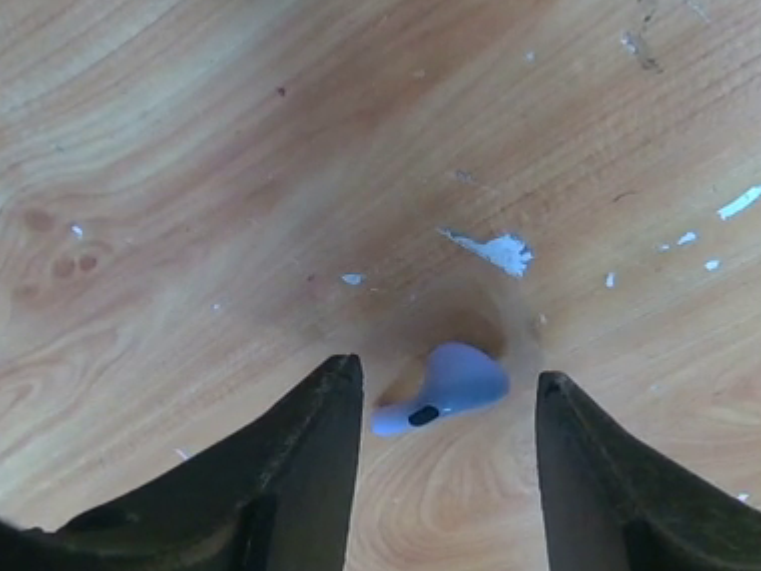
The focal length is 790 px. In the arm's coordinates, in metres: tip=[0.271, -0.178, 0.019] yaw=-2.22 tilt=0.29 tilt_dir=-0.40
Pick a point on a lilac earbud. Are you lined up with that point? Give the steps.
Lilac earbud: pixel (467, 381)
Going straight down, the gripper lands at: (443, 376)
Offset right in the picture ~ 0.005 m
Offset up in the picture ~ 0.000 m
Picture right, in the arm's axes = (cos(yaw), sin(yaw)) = (cos(-2.22), sin(-2.22)) = (-0.605, -0.797)
Picture up, in the arm's axes = (-sin(yaw), cos(yaw)) = (0.797, -0.605)
Move = offset right * picture right + offset up * picture up = 0.005 * (-0.605, -0.797) + 0.000 * (0.797, -0.605) = (-0.003, -0.004) m
Goal = tip + move = (0.271, -0.178) + (-0.003, -0.004) = (0.268, -0.182) m
Distance to move = sqrt((-0.003)**2 + (-0.004)**2) = 0.005 m
Lined up (within 0.02 m)? 0.005 < 0.02, so yes
